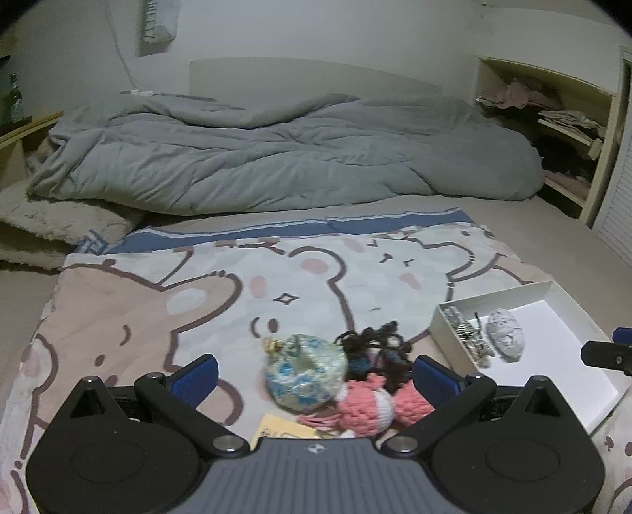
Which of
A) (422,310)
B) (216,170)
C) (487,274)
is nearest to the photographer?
(422,310)

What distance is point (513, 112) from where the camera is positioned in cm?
98.6

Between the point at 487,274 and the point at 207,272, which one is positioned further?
the point at 487,274

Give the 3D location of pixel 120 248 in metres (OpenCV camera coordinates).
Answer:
(-0.370, -0.078, 0.466)

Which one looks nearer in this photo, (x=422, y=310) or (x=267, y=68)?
(x=422, y=310)

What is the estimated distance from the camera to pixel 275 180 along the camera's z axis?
2.233 feet

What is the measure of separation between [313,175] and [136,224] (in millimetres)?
464

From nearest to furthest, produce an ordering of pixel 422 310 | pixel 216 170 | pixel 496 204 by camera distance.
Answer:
1. pixel 422 310
2. pixel 216 170
3. pixel 496 204

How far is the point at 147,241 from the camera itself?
496 mm

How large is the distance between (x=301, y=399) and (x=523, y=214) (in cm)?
101.4

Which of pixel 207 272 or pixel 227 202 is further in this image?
pixel 227 202

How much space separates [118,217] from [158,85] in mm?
680

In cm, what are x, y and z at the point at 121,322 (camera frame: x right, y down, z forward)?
(-29.8, 4.8, 38.0)

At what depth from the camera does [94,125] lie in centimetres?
56.7

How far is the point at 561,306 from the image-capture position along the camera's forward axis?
0.433m

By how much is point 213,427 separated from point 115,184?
0.645 m

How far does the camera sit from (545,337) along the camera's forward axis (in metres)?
0.400

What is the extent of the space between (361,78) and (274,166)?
743 millimetres

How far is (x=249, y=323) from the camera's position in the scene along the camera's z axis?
40.1 cm

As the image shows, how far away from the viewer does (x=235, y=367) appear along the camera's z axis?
347mm

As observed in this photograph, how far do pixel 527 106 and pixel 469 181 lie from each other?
2.344ft

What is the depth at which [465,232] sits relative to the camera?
25.08 inches

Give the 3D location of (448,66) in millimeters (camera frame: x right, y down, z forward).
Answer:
(661, -1123, 1054)
